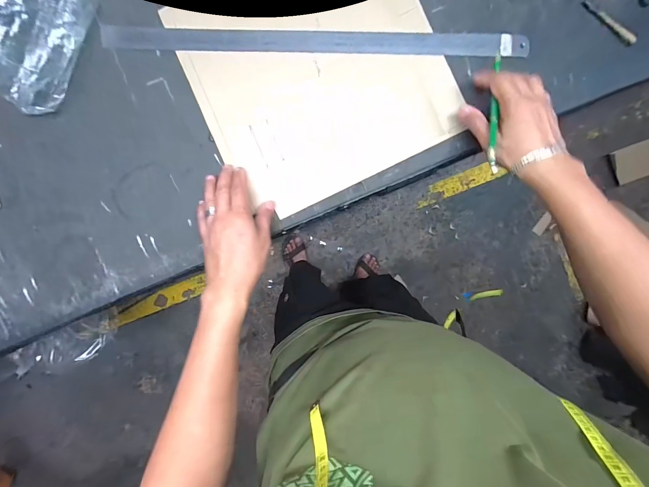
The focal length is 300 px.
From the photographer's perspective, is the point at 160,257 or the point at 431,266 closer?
the point at 160,257

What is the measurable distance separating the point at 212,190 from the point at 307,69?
224mm

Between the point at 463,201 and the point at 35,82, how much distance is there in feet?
4.664

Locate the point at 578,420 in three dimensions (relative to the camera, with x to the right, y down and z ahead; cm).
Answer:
(21.9, 15.3, 25.7)

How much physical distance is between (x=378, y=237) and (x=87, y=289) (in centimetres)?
108.6

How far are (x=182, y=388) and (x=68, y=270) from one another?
275 millimetres

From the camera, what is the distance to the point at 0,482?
130.3 centimetres

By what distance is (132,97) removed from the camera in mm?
436

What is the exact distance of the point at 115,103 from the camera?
1.427 feet

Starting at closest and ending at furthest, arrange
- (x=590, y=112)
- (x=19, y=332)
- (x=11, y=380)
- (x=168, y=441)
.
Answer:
(x=168, y=441), (x=19, y=332), (x=11, y=380), (x=590, y=112)

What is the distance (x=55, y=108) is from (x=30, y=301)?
276mm

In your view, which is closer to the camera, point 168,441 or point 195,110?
point 168,441

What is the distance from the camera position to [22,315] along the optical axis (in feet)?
1.421

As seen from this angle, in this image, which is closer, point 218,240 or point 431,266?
point 218,240

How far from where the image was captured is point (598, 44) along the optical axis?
1.494 feet

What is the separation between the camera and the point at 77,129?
43.1 cm

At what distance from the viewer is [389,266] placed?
136.1cm

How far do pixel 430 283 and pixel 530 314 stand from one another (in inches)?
18.48

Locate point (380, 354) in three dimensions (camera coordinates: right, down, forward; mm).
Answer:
(59, 117, 312)

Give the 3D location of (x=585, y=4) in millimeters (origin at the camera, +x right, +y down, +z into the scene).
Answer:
(393, -359, 447)

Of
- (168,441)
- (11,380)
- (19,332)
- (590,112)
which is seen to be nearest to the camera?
(168,441)

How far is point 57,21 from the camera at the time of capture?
40.3cm

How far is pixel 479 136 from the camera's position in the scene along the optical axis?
15.45 inches
